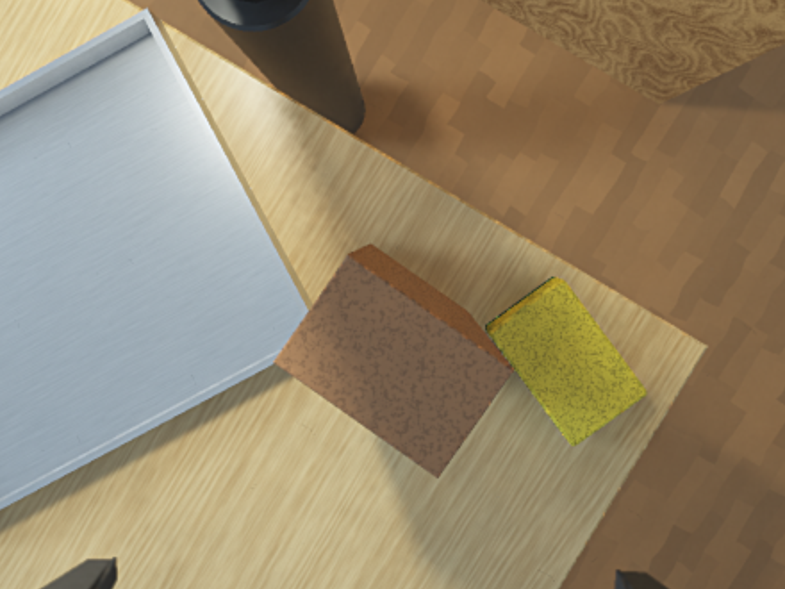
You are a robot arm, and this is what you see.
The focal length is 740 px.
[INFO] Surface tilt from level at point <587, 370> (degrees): 0 deg
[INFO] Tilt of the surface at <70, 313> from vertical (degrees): 90 deg
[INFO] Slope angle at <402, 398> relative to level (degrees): 0 deg
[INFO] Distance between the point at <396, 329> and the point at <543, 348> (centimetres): 21 centimetres
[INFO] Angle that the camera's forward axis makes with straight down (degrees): 5 deg
